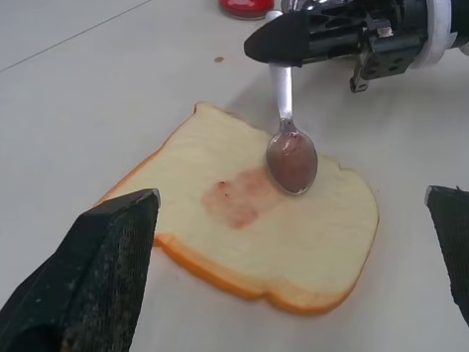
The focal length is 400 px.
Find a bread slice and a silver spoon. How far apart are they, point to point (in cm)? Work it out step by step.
Bread slice: at (258, 242), depth ≈ 20.6 cm
Silver spoon: at (292, 154), depth ≈ 22.5 cm
Difference across the image ≈ 5.0 cm
Depth difference = 22.5 - 20.6 = 1.9 cm
Straight-line distance = √(difference across the image² + depth difference²) = √(5.0² + 1.9²) = 5.3 cm
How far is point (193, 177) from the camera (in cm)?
23.8
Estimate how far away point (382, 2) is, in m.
0.242
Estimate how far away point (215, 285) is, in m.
0.193
